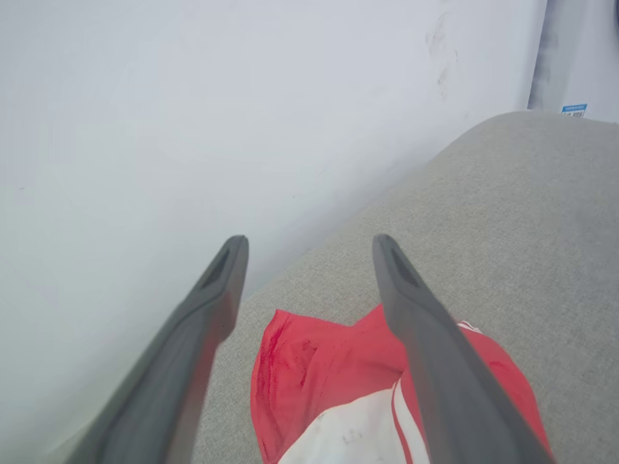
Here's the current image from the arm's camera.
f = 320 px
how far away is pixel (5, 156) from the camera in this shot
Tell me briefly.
Around 30.0 cm.

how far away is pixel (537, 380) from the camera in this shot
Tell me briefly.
Around 22.4 cm.

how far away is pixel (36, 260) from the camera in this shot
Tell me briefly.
Around 35.3 cm.

